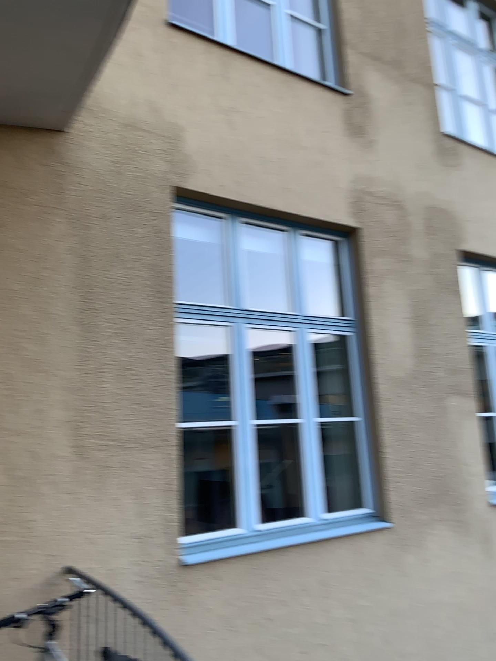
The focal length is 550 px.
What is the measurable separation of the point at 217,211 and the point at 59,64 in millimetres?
1571

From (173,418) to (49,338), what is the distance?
906 mm

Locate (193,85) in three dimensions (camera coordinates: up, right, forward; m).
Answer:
(1.78, -0.40, 4.11)

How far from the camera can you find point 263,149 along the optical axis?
437 cm

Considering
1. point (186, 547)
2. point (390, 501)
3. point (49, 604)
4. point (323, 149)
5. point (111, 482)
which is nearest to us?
point (49, 604)

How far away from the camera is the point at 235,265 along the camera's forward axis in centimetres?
418

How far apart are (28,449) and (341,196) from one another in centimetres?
320

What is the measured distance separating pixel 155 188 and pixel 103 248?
602mm

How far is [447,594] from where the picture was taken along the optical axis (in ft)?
14.6

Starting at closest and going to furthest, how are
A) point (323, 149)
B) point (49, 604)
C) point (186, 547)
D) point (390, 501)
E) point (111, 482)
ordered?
point (49, 604) < point (111, 482) < point (186, 547) < point (390, 501) < point (323, 149)

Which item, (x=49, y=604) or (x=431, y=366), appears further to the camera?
(x=431, y=366)

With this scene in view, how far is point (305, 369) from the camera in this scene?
4.34m

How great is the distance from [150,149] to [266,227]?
1106mm

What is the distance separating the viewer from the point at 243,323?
13.5 feet

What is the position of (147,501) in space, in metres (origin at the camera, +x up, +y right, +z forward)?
(-1.07, -0.60, 3.30)

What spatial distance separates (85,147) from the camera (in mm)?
3539

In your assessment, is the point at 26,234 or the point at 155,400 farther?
the point at 155,400

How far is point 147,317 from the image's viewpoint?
11.6 ft

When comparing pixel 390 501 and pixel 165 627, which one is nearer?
pixel 165 627

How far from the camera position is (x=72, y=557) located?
9.86 feet

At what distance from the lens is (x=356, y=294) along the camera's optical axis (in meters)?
4.75

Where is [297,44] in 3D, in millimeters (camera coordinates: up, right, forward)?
(2438, 438, 4797)

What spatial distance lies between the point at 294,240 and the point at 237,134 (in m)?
0.95
